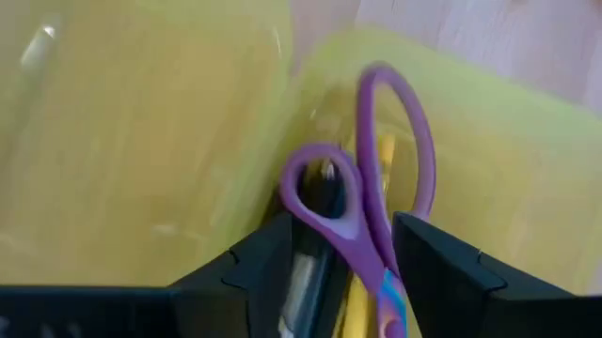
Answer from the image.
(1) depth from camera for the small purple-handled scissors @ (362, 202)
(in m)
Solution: Approximately 0.136m
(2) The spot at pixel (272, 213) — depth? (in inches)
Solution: Approximately 6.0in
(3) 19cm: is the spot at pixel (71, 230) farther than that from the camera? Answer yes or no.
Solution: No
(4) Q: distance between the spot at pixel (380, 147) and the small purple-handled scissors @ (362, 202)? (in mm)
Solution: Approximately 34mm
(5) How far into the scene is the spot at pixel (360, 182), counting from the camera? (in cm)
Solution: Approximately 13.6cm
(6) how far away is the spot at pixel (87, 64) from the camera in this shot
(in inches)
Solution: Approximately 5.7in
